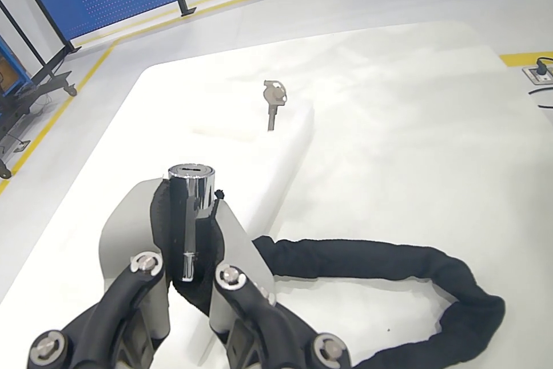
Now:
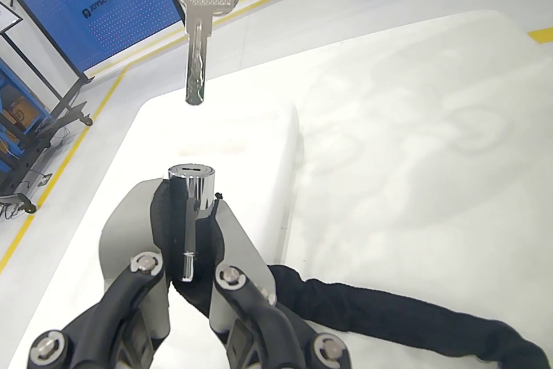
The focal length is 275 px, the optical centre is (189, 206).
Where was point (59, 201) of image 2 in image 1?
[37, 168]
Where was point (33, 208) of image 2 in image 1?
[8, 174]
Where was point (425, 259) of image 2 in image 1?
[383, 202]
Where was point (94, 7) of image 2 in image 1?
out of view
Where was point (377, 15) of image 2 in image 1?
[365, 23]
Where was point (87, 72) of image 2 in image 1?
[73, 41]
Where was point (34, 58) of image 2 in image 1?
[19, 19]
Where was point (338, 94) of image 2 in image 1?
[326, 76]
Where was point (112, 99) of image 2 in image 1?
[99, 72]
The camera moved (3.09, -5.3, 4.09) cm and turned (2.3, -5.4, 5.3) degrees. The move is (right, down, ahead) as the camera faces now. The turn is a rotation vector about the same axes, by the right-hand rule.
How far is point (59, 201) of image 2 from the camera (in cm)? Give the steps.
Match in image 1: (37, 168)
Lens distortion: small
With the camera's turn undone = (37, 168) rotated by (-2.3, 5.4, -5.3) degrees = (68, 193)
Shift in x = 68 - 59 = 9 px, too small to triangulate
Depth by eye ~ 181.3 cm
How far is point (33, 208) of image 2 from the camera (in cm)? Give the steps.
Match in image 1: (8, 174)
Lens distortion: small
With the camera's turn undone = (8, 174) rotated by (-2.3, 5.4, -5.3) degrees = (42, 201)
Shift in x = 42 - 33 = 9 px, too small to triangulate
Depth by eye ~ 185.8 cm
